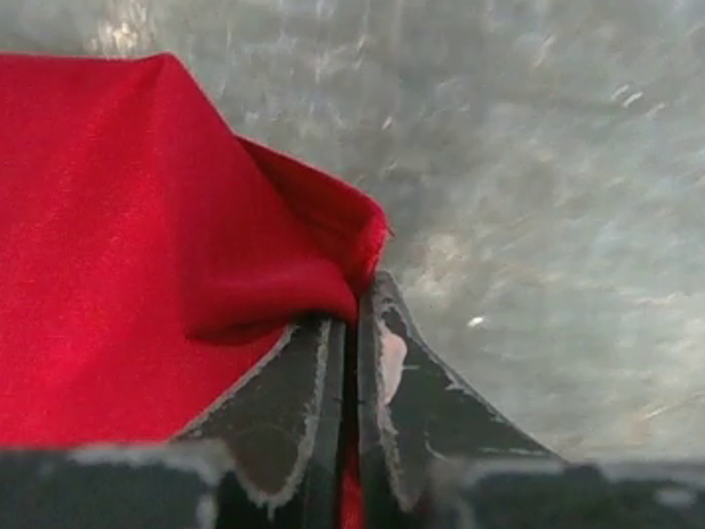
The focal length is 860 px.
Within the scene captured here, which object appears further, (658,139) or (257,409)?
(658,139)

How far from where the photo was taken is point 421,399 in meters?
0.091

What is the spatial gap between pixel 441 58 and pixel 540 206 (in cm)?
8.7

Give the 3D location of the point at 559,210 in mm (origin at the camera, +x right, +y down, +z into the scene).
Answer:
(101, -27, 414)

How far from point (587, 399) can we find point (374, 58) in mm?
204

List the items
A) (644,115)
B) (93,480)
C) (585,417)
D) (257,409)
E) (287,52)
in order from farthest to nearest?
1. (585,417)
2. (644,115)
3. (287,52)
4. (257,409)
5. (93,480)

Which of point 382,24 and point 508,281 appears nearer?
point 382,24

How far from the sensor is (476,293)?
1.370 feet

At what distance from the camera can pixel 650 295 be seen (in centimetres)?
43.1

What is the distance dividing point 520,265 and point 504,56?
10.1 centimetres

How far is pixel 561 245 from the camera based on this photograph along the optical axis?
1.373 ft

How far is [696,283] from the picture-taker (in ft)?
1.422

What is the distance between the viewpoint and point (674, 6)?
0.399 meters

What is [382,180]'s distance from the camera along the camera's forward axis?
398 mm

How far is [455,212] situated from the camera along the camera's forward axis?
1.334 ft

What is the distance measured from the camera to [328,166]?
0.393 metres

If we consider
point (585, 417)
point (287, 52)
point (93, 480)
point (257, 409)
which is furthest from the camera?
point (585, 417)

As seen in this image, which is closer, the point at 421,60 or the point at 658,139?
the point at 421,60

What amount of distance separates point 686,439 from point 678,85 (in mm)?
184

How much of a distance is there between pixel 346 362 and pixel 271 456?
3.4 cm

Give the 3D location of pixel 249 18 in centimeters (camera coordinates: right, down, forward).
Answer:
(-4.6, -11.0, 37.2)

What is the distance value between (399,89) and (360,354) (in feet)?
0.972

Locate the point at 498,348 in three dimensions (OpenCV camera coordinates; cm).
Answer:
(7.2, 4.1, 42.6)
